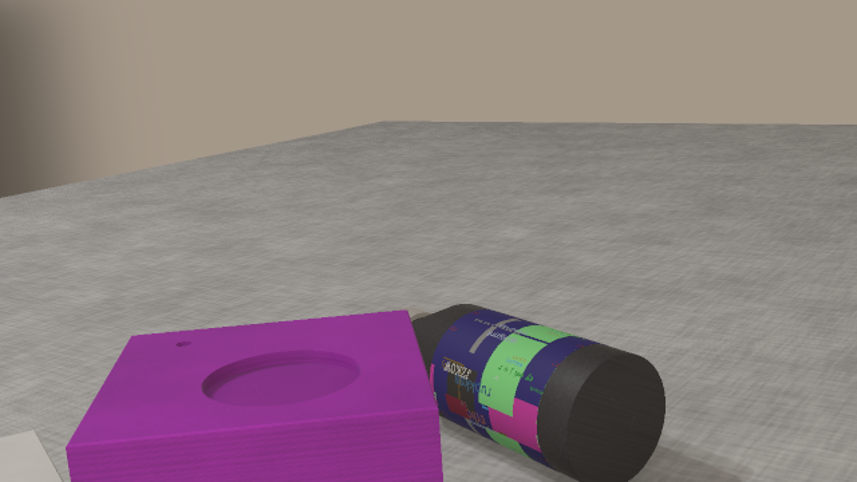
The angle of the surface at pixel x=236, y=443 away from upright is 0°.
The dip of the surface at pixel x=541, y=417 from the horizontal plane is 78°.
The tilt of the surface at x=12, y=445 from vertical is 90°.
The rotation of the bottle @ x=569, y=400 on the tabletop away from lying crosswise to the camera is 55°.
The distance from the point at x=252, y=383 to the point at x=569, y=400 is 4 in.
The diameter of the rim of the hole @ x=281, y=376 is 2 in.
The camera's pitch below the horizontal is 13°.
